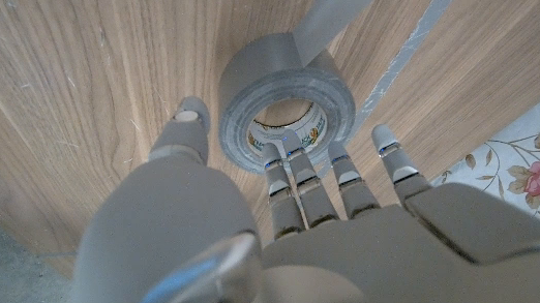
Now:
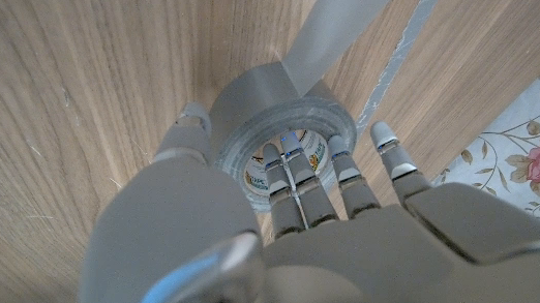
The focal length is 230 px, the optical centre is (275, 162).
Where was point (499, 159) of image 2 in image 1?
[501, 168]
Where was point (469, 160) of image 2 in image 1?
[471, 165]
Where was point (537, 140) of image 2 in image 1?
out of view
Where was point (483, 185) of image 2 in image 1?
[480, 191]
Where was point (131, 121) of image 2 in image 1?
[155, 69]
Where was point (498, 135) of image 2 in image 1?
[504, 145]
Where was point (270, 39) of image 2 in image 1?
[288, 10]
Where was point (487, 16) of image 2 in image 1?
[507, 18]
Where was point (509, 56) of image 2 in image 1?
[526, 64]
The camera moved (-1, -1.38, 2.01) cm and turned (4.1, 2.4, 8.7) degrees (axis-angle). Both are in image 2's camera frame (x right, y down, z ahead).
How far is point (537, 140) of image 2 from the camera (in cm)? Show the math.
Match in image 1: out of view, so can't triangulate
Estimated depth ≈ 32.8 cm
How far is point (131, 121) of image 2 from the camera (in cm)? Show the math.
Match in image 1: (155, 69)
Lens distortion: small, but non-square pixels can throw off triangulation
Estimated depth ≈ 18.2 cm
